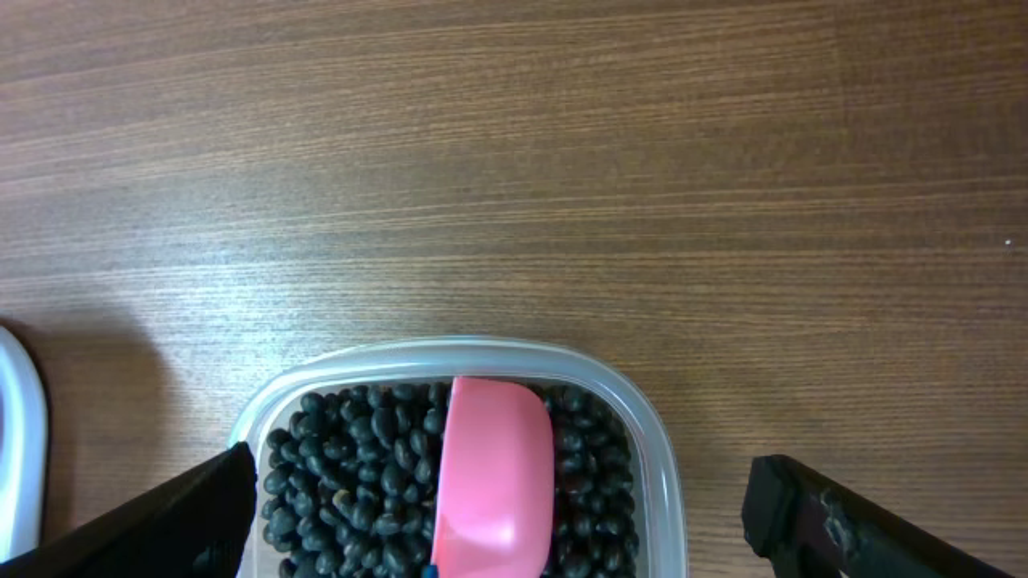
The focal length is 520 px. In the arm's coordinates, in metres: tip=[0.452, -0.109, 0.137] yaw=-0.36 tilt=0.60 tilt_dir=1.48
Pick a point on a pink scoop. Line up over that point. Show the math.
Pink scoop: at (493, 506)
Going straight down, the gripper lands at: (549, 431)
Gap right in the image ≈ -0.015 m
Gap up in the image ≈ -0.020 m
Image right, in the arm's axes = (cos(yaw), sin(yaw)) = (cos(-0.36), sin(-0.36)) = (0.936, -0.352)
Image up, in the arm's axes = (-sin(yaw), cos(yaw)) = (0.352, 0.936)
Move = gap right × image right + gap up × image up = -0.015 × (0.936, -0.352) + (-0.020) × (0.352, 0.936) = (-0.021, -0.013) m
New position = tip + move = (0.452, -0.109) + (-0.021, -0.013) = (0.431, -0.122) m
Distance to move = √((-0.021)² + (-0.013)²) = 0.025 m
Lined up to begin with (within 0.02 m)? 0.025 ≥ 0.02, so no
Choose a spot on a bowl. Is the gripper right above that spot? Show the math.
Bowl: at (434, 358)
Going straight down, the gripper lands at: (549, 431)
Gap right in the image ≈ -0.041 m
Gap up in the image ≈ 0.023 m
Image right, in the arm's axes = (cos(yaw), sin(yaw)) = (cos(-0.36), sin(-0.36)) = (0.936, -0.352)
Image up, in the arm's axes = (-sin(yaw), cos(yaw)) = (0.352, 0.936)
Move = gap right × image right + gap up × image up = -0.041 × (0.936, -0.352) + 0.023 × (0.352, 0.936) = (-0.030, 0.036) m
New position = tip + move = (0.452, -0.109) + (-0.030, 0.036) = (0.422, -0.073) m
Distance to move = √((-0.030)² + 0.036²) = 0.047 m
Lined up (within 0.02 m)? 0.047 ≥ 0.02, so no
